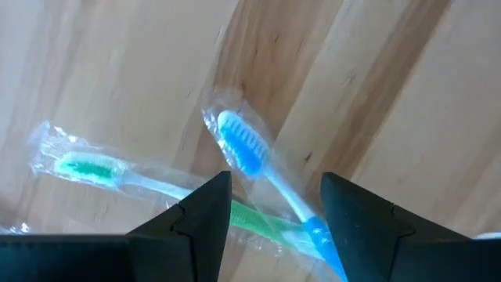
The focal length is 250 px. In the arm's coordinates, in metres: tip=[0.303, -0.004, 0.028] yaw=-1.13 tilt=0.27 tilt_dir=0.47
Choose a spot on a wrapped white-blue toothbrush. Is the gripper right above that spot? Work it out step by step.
Wrapped white-blue toothbrush: pixel (250, 153)
Where the gripper would land: (272, 178)
Error right in the image ≈ -0.012 m
Error up in the image ≈ 0.012 m
Image right, in the arm's axes = (cos(yaw), sin(yaw)) = (cos(-1.13), sin(-1.13)) = (0.427, -0.904)
Image up, in the arm's axes = (-sin(yaw), cos(yaw)) = (0.904, 0.427)
Move = error right × image right + error up × image up = -0.012 × (0.427, -0.904) + 0.012 × (0.904, 0.427) = (0.006, 0.016) m
Target = tip + move = (0.303, -0.004) + (0.006, 0.016) = (0.309, 0.012) m
Length of the move = √(0.006² + 0.016²) = 0.017 m
Lined up (within 0.02 m)? 0.017 < 0.02, so yes
